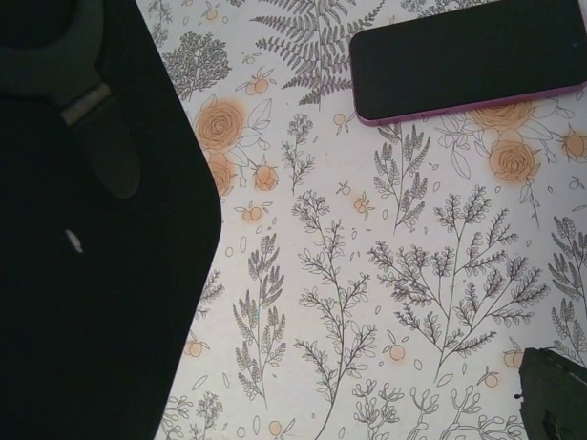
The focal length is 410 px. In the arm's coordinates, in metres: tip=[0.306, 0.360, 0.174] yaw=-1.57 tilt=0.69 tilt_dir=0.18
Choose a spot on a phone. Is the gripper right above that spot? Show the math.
Phone: pixel (496, 52)
Going straight down, the gripper lands at: (373, 348)
Gap right in the picture ≈ 0.085 m
Gap up in the picture ≈ 0.184 m
Picture right, in the arm's axes = (cos(yaw), sin(yaw)) = (cos(-1.57), sin(-1.57)) = (0.001, -1.000)
Picture up, in the arm's axes = (-sin(yaw), cos(yaw)) = (1.000, 0.001)
Move = gap right * picture right + gap up * picture up = 0.085 * (0.001, -1.000) + 0.184 * (1.000, 0.001) = (0.184, -0.085) m
Target = tip + move = (0.306, 0.360) + (0.184, -0.085) = (0.490, 0.275) m
Length of the move = sqrt(0.184^2 + (-0.085)^2) = 0.203 m
Lined up (within 0.02 m)? 0.203 >= 0.02, so no
